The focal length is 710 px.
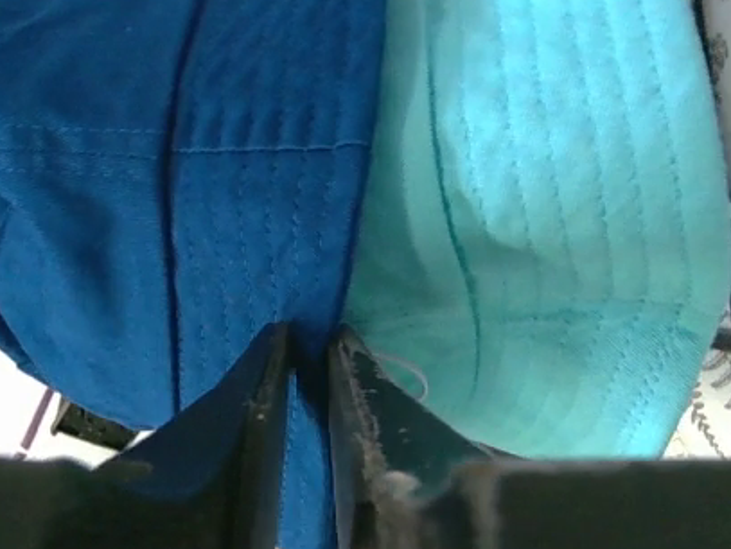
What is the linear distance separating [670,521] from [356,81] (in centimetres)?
11.2

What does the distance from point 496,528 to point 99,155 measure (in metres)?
0.135

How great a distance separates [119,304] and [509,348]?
90mm

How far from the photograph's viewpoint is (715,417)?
0.926ft

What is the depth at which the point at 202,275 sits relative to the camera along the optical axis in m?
0.149

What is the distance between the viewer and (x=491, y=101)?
0.452 ft

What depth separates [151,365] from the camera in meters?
0.167

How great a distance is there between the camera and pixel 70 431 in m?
0.508

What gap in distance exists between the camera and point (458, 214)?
0.465ft

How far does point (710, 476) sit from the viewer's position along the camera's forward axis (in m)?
0.036

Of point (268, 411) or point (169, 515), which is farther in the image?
point (268, 411)

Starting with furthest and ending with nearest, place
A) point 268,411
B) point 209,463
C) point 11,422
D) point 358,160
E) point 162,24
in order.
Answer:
point 11,422
point 162,24
point 358,160
point 268,411
point 209,463

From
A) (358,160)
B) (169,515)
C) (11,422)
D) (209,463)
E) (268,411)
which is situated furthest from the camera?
(11,422)

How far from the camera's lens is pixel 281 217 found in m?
0.138

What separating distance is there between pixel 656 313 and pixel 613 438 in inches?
1.23

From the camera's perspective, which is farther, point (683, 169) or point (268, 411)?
point (683, 169)

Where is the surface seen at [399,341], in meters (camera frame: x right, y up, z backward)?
(0.007, -0.014, -0.153)

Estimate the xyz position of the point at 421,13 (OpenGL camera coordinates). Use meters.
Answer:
(0.011, 0.054, -0.144)

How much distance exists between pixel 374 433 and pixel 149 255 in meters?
0.085

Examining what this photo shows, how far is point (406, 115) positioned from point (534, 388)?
0.215ft

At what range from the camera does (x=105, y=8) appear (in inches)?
6.45

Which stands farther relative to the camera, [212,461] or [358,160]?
[358,160]

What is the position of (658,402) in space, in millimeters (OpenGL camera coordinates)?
(61, -27, -153)
